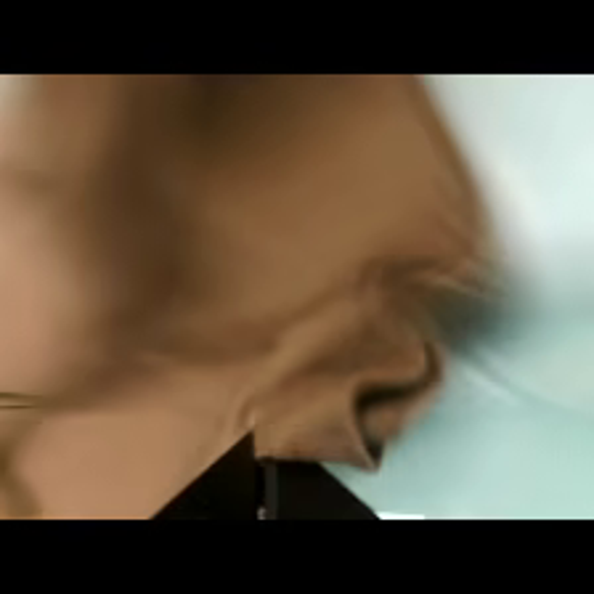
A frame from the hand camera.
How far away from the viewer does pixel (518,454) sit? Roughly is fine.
Around 0.17m.

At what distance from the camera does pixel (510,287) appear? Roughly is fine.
Around 0.16m.

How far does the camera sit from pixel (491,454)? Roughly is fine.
Around 0.17m.

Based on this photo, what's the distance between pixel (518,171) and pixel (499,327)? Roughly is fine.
Around 0.04m.

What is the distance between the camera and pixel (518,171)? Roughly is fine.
Around 0.14m.

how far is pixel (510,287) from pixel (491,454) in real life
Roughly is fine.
Around 0.05m.

